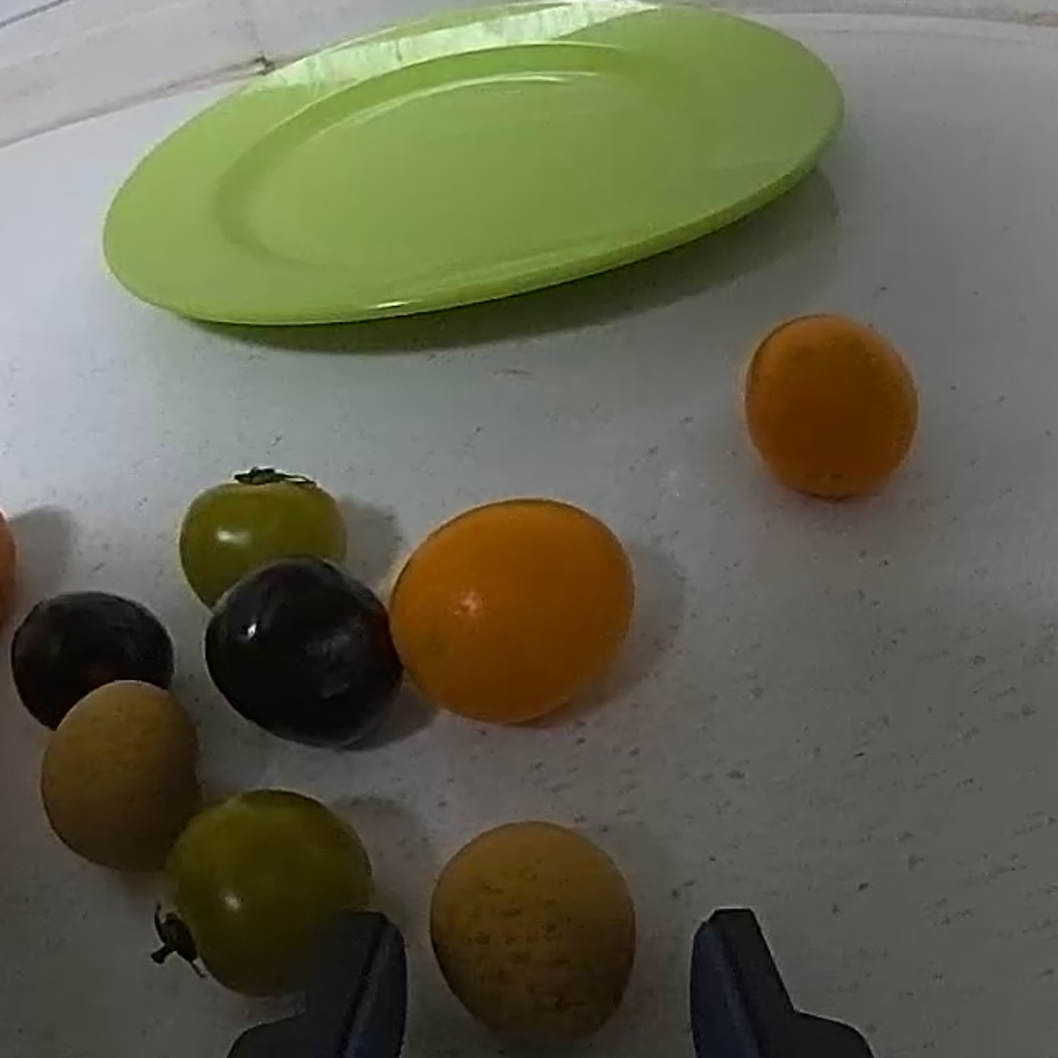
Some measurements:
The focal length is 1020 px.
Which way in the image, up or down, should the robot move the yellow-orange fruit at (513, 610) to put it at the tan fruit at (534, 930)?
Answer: down
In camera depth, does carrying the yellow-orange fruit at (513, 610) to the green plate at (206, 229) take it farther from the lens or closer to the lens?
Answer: farther
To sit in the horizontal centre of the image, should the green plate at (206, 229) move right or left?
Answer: right
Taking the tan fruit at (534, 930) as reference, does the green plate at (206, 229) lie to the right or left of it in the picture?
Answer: left
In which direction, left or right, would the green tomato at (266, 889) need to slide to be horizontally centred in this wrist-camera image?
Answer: right
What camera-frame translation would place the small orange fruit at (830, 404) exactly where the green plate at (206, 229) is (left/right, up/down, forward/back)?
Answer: left: 146 mm, up: 83 mm, forward: 100 mm
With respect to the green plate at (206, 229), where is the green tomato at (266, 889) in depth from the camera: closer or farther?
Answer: closer
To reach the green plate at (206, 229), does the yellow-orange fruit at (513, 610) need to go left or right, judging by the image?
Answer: left
